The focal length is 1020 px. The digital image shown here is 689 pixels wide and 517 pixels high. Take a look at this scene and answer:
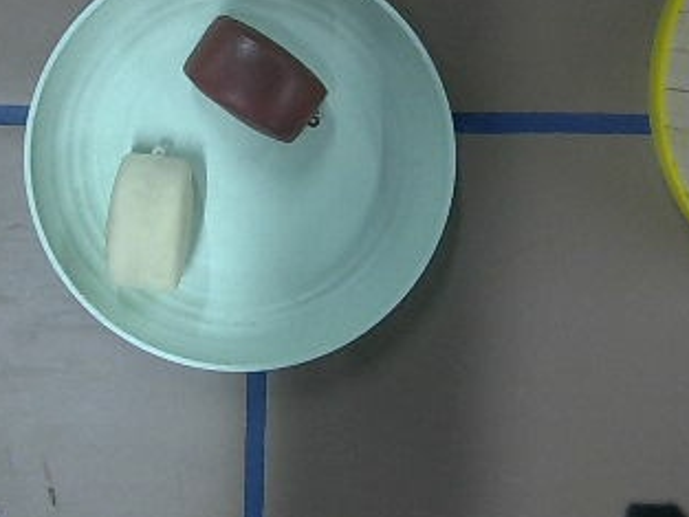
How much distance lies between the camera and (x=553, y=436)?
53.9 cm

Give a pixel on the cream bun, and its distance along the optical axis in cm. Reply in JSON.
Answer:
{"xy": [148, 221], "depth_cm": 45.1}

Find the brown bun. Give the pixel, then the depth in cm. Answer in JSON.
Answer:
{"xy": [256, 78], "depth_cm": 44.2}

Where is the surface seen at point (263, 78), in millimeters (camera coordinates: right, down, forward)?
(-36, -79, 442)

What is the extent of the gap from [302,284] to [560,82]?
0.158 metres

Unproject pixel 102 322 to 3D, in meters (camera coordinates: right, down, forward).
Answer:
(-0.114, 0.030, 0.475)

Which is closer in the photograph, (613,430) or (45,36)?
(45,36)

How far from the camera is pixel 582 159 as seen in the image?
1.670 feet

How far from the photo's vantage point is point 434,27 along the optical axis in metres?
0.488

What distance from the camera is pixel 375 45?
475 millimetres

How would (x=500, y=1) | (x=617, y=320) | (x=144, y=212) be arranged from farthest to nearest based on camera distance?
(x=617, y=320) > (x=500, y=1) > (x=144, y=212)

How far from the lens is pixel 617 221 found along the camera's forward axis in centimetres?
51.8

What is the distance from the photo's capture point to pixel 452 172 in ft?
1.563

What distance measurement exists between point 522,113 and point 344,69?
0.090 m

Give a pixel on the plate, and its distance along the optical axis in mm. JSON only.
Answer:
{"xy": [353, 243], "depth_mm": 503}

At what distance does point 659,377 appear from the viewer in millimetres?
537

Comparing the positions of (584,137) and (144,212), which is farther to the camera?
(584,137)

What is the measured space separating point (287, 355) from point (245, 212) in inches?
2.82

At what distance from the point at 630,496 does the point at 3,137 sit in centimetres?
36.3

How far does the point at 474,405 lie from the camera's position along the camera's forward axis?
531mm
